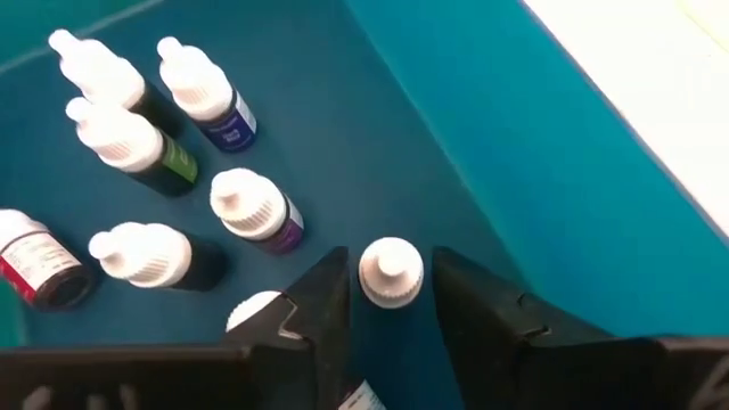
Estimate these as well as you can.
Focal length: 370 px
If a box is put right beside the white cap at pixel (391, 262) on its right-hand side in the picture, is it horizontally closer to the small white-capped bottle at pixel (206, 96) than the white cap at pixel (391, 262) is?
No.
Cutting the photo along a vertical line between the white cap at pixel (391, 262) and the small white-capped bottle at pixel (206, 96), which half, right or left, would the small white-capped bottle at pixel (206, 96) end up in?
Left.
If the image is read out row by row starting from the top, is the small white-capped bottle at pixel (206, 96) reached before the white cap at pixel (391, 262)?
Yes.
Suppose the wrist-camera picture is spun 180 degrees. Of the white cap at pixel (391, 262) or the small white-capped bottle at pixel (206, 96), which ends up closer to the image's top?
The white cap.
